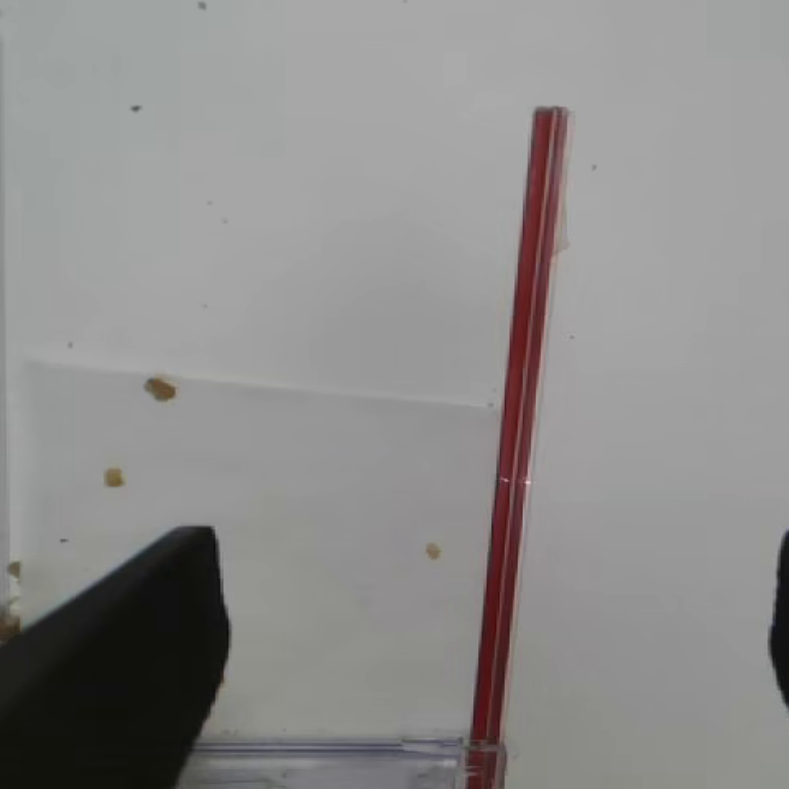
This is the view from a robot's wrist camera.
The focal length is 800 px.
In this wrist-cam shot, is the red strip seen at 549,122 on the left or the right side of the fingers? It's right for the red strip seen at 549,122.
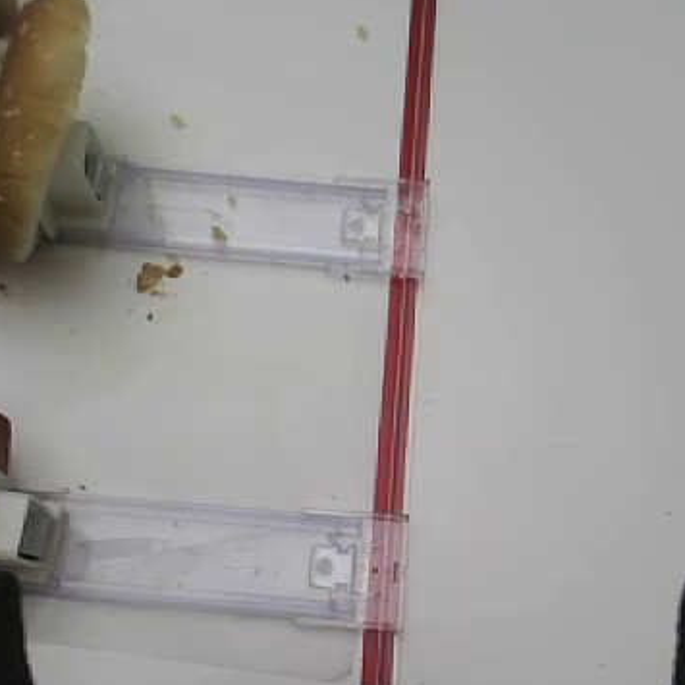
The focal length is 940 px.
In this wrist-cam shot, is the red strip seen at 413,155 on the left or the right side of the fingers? It's right for the red strip seen at 413,155.
